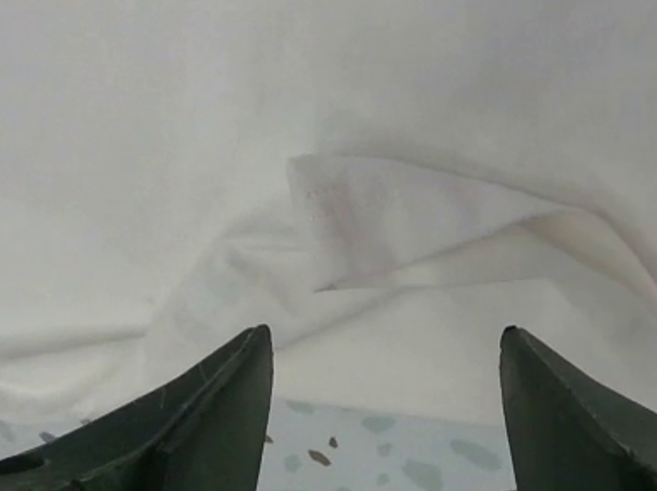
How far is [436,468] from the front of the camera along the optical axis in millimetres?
256

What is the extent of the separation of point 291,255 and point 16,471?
0.538 ft

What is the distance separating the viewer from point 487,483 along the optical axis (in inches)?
9.89

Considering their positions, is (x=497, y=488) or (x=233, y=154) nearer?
(x=233, y=154)

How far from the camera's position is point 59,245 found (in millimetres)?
271

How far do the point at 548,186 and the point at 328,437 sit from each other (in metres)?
0.140

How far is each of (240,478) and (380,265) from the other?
0.367 feet

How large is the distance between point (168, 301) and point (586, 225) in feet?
0.523

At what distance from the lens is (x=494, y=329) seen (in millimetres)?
219

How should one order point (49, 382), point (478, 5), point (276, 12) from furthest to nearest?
point (49, 382), point (276, 12), point (478, 5)

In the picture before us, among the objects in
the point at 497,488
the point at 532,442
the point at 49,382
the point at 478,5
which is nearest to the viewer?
the point at 532,442

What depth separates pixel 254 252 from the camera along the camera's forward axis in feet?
0.784

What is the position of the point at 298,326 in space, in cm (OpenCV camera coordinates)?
(-1.1, 3.0, 24.8)

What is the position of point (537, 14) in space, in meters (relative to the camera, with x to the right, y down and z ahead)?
(0.055, -0.060, 0.170)

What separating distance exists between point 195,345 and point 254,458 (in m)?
0.145

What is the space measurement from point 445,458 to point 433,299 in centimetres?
7.2

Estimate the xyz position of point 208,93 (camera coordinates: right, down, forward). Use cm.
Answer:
(-3.8, -4.8, 21.6)

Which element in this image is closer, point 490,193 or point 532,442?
point 532,442

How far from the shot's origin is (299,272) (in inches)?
9.27

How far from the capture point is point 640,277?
7.54 inches

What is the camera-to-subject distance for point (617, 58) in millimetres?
168

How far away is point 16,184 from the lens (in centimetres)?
26.4
